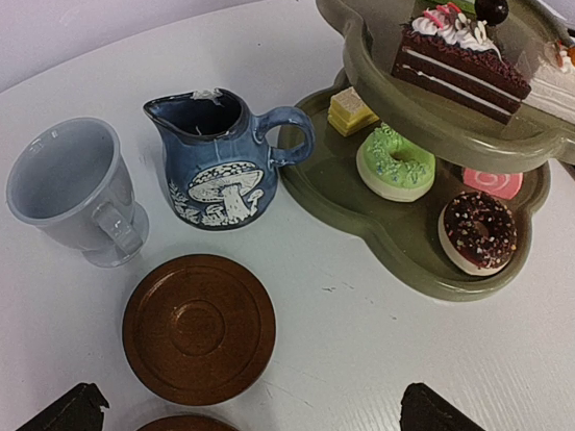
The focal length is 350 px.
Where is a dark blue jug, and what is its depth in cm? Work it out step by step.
Position in the image: (217, 165)
Endpoints: (165, 172), (313, 131)
Size in pixels = √((313 − 165)² + (172 − 131)²) = 154 px
Physical size ≈ 11.1 cm
Depth = focal length × physical size ÷ size in pixels = 350 × 11.1 ÷ 154 = 25.2 cm
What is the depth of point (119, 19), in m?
0.429
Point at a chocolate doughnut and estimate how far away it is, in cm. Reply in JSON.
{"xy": [479, 231], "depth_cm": 23.1}
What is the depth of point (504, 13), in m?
0.157
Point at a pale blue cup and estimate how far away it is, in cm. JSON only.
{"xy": [71, 185], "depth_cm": 24.2}
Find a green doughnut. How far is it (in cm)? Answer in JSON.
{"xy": [396, 162], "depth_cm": 25.6}
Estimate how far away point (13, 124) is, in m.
0.376
